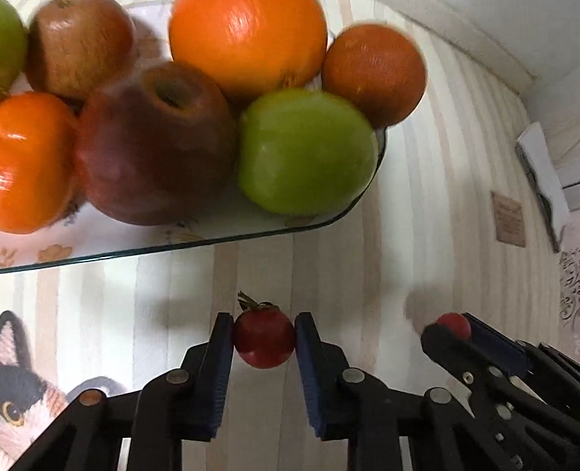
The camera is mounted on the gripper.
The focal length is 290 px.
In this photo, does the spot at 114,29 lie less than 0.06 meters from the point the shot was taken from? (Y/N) N
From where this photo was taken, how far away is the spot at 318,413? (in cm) Roughly 6.9 centimeters from the viewpoint.
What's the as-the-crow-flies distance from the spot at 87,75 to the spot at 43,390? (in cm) roughly 16.2 centimeters
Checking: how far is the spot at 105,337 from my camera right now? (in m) 0.115 meters, roughly.
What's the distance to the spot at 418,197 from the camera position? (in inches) It's 7.5 inches away.
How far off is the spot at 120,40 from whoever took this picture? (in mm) Roughly 96 millimeters.
